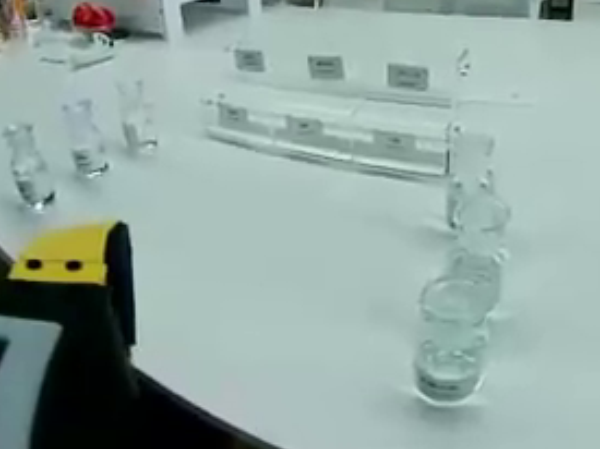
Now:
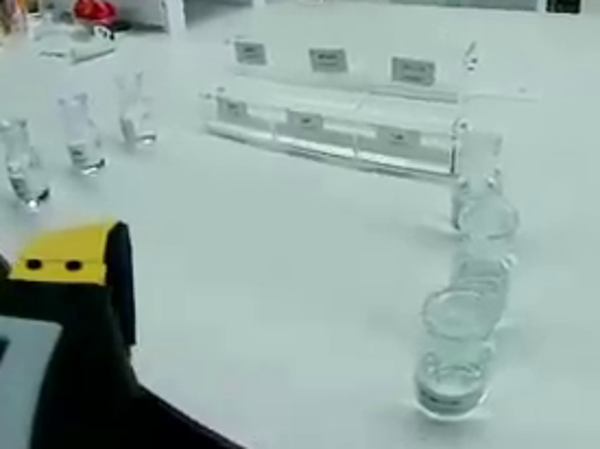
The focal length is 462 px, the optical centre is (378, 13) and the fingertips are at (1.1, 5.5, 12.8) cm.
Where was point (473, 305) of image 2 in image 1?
[468, 293]
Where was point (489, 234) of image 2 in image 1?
[483, 226]
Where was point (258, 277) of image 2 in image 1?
[260, 275]
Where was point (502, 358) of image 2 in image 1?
[497, 348]
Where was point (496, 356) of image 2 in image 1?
[490, 345]
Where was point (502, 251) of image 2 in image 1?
[495, 246]
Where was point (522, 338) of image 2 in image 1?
[517, 331]
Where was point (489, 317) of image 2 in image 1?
[483, 305]
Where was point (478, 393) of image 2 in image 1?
[474, 379]
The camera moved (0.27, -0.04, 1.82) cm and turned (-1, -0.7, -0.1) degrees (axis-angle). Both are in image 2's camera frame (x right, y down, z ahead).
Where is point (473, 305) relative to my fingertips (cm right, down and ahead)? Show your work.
Match in image 1: (468, 293)
Lens distortion: too large to triangulate
Estimated depth ≈ 19.0 cm
Right of the camera ≈ 4.7 cm
Down from the camera ≈ 14.4 cm
From the fingertips = (right, down, depth) - fingertips = (4.7, 14.4, 19.0) - (1.1, 5.5, 12.8) = (3.6, 8.9, 6.2) cm
Between the fingers? no
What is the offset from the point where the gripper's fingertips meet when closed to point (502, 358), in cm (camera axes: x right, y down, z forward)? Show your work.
Match in image 1: (497, 348)
Lens distortion: too large to triangulate
Estimated depth ≈ 23.3 cm
Right of the camera ≈ 8.1 cm
Down from the camera ≈ 22.7 cm
From the fingertips = (right, down, depth) - fingertips = (8.1, 22.7, 23.3) - (1.1, 5.5, 12.8) = (7.0, 17.2, 10.5) cm
Between the fingers? no
